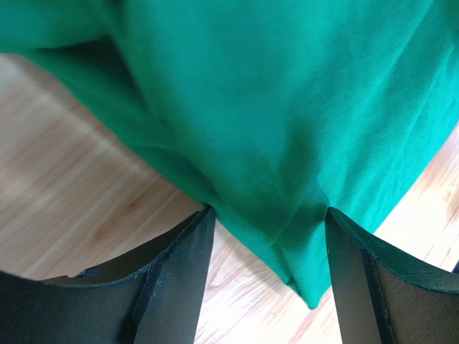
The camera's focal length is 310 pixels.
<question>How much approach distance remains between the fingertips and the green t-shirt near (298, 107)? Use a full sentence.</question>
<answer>The green t-shirt near (298, 107) lies ahead of the gripper tips, along the gripper axis, by 1.0cm.</answer>
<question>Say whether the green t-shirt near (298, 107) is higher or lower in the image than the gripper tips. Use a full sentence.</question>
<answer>The green t-shirt near (298, 107) is higher in the image.</answer>
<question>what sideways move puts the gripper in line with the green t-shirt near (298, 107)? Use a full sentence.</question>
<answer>Seen from the wrist camera, the green t-shirt near (298, 107) is offset from the fingertips by 1.1cm right.</answer>
